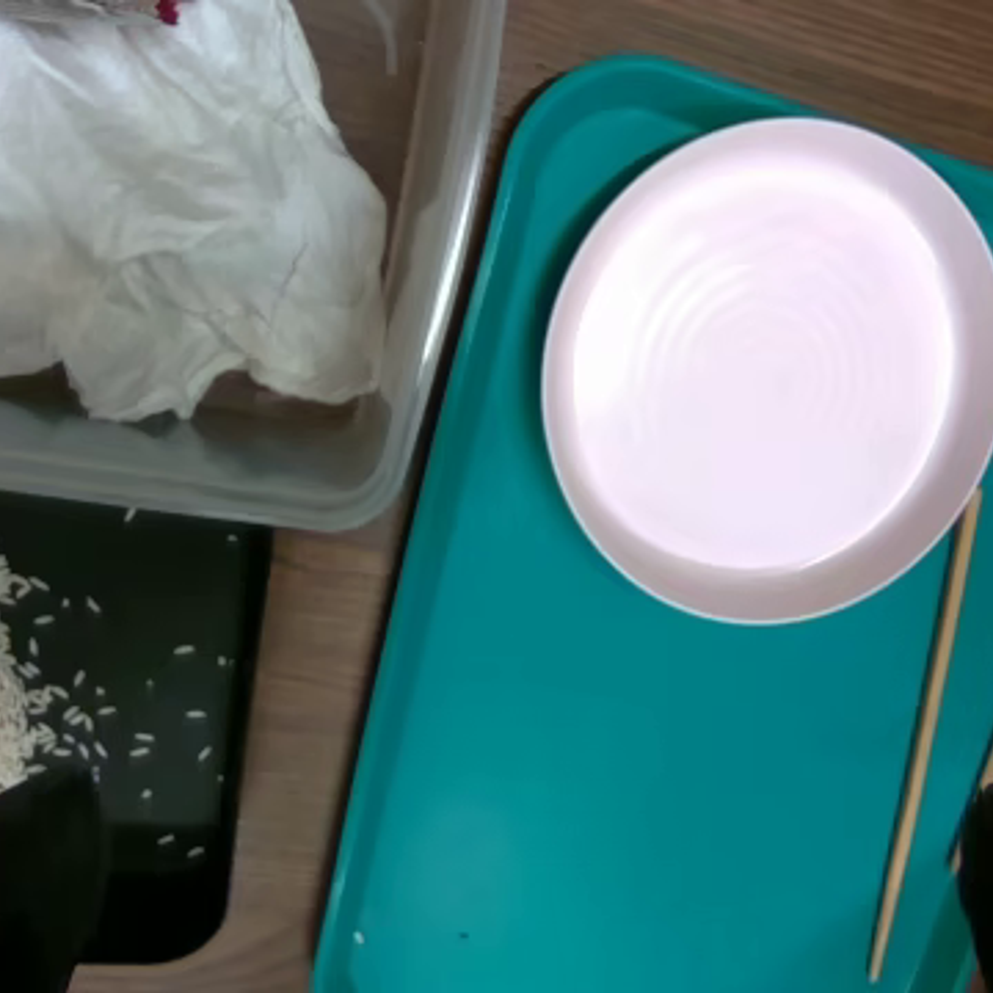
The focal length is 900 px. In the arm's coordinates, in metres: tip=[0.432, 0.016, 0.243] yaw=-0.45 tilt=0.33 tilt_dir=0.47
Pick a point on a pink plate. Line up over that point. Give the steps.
Pink plate: at (776, 362)
Spot straight below the gripper: (397, 463)
Error right in the picture: about 0.145 m
Error up in the picture: about 0.038 m
Picture right, in the arm's axes = (cos(yaw), sin(yaw)) = (cos(-0.45), sin(-0.45)) = (0.900, -0.435)
Picture up, in the arm's axes = (-sin(yaw), cos(yaw)) = (0.435, 0.900)
Move = error right * picture right + error up * picture up = 0.145 * (0.900, -0.435) + 0.038 * (0.435, 0.900) = (0.147, -0.029) m
Goal = tip + move = (0.432, 0.016) + (0.147, -0.029) = (0.579, -0.013) m
Distance to move = sqrt(0.147^2 + (-0.029)^2) = 0.150 m
Lined up before moving (within 0.02 m)? 0.150 >= 0.02, so no
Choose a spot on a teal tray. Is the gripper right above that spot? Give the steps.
Teal tray: at (630, 784)
Spot straight below the gripper: (397, 463)
Error right in the picture: about 0.095 m
Error up in the picture: about -0.140 m
Picture right, in the arm's axes = (cos(yaw), sin(yaw)) = (cos(-0.45), sin(-0.45)) = (0.900, -0.435)
Picture up, in the arm's axes = (-sin(yaw), cos(yaw)) = (0.435, 0.900)
Move = error right * picture right + error up * picture up = 0.095 * (0.900, -0.435) + (-0.140) * (0.435, 0.900) = (0.025, -0.167) m
Goal = tip + move = (0.432, 0.016) + (0.025, -0.167) = (0.457, -0.151) m
Distance to move = sqrt(0.025^2 + (-0.167)^2) = 0.169 m
Lined up (within 0.02 m)? 0.169 >= 0.02, so no
